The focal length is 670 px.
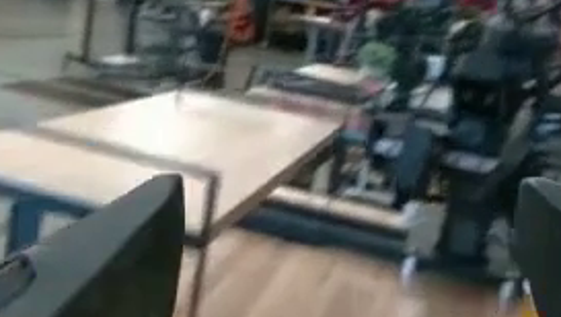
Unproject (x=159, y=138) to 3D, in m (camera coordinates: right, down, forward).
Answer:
(-0.098, -0.017, 0.546)

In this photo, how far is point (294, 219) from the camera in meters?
0.794

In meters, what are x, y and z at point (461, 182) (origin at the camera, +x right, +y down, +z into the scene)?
(0.165, 0.021, 0.605)

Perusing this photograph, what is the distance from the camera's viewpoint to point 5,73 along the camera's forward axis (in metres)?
4.909

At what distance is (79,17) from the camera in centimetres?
509.1

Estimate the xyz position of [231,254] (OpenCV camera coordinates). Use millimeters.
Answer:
(-51, 99, 722)

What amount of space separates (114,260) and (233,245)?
671 millimetres

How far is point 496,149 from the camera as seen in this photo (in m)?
0.574

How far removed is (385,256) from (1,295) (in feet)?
2.364

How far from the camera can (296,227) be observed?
78.5 cm

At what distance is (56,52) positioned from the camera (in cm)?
515.7

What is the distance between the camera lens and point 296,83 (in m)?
1.982

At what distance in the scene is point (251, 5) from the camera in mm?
4808

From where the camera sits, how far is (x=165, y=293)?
96 millimetres

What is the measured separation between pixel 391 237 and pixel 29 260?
0.744m
